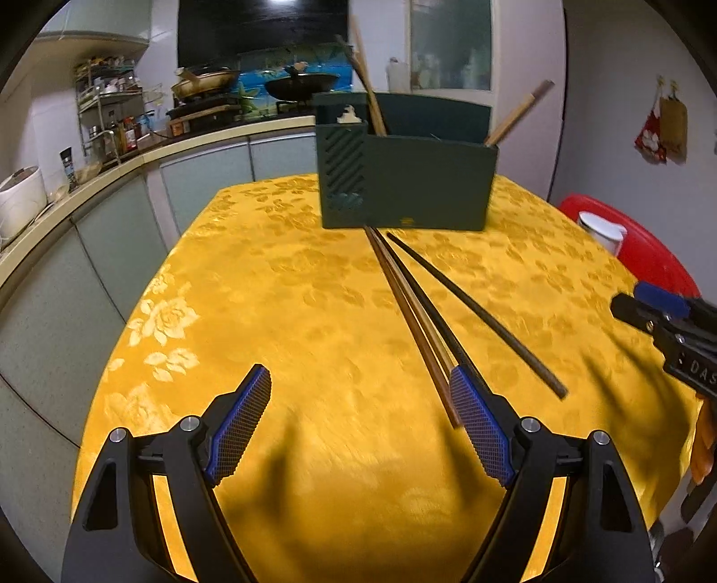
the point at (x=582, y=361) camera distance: 16.7 cm
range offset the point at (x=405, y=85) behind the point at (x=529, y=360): 91.6 cm
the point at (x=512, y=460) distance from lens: 5.9 cm
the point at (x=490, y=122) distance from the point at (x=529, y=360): 28.4 cm
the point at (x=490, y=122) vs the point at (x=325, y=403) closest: the point at (x=325, y=403)
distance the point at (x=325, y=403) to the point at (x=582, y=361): 20.5 cm
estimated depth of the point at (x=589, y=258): 29.2 cm
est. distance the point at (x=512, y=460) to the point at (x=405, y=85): 153.7 cm
